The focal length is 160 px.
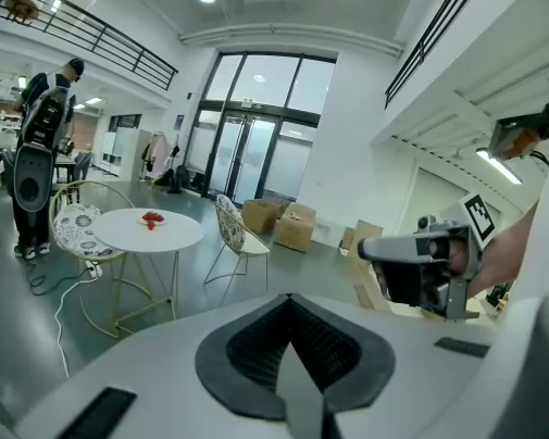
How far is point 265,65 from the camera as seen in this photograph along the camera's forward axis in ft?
11.211

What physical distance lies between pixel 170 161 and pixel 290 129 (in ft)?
10.347

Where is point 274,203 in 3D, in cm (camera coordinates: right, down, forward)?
(-0.2, -34.1, 351.8)

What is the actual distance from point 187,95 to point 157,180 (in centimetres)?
262.3

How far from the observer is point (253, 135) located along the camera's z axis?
3815 millimetres

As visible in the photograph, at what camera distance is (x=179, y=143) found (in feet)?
12.966

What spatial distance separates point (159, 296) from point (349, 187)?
3457 mm

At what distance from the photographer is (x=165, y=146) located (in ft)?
12.203

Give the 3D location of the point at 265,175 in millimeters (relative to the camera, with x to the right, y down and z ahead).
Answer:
(-217, -1070, 3899)

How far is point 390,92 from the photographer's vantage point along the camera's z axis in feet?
7.765

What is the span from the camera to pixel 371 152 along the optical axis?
9.638 feet

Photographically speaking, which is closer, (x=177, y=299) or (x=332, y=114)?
(x=177, y=299)

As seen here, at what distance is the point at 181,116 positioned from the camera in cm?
389.0

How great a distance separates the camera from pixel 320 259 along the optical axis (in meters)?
2.571

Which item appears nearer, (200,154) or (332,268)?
(332,268)

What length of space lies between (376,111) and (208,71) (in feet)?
15.604

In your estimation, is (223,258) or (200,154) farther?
(200,154)

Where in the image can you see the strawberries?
(154, 220)

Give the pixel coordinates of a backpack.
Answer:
[39, 157]
